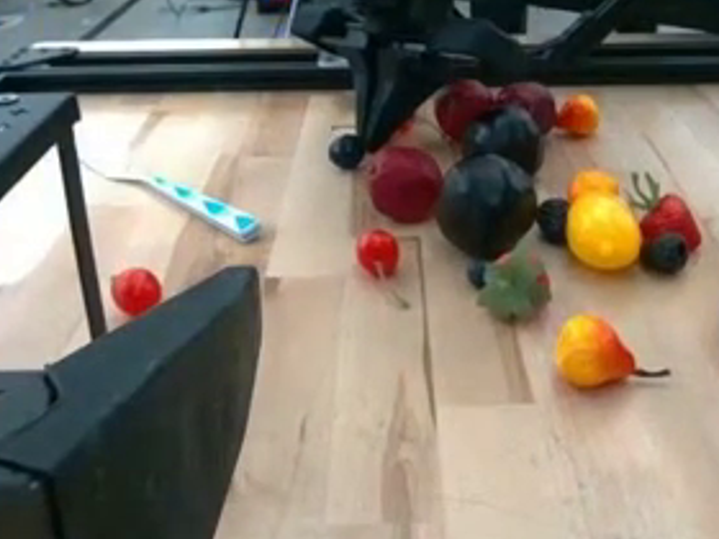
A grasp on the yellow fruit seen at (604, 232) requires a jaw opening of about 38 mm.
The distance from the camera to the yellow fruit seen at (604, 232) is 455 mm.
